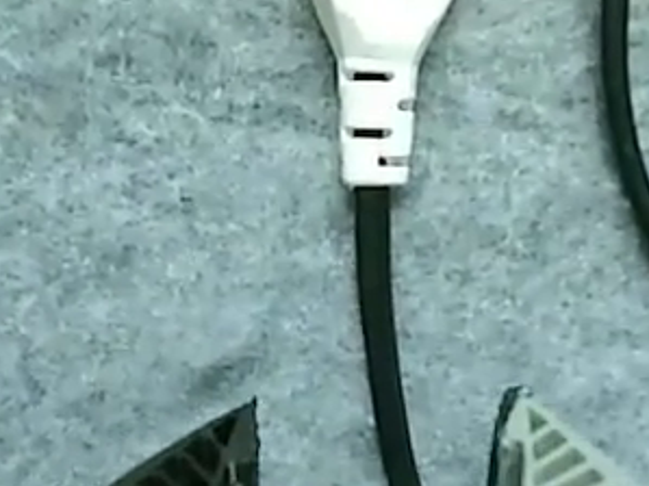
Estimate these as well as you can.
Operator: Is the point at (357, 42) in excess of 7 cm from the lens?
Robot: yep
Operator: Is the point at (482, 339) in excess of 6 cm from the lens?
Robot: yep
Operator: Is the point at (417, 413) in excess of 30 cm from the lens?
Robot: nope
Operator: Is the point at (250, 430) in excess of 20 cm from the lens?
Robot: nope
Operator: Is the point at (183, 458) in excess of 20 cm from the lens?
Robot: nope
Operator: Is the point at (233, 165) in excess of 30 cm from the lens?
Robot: nope
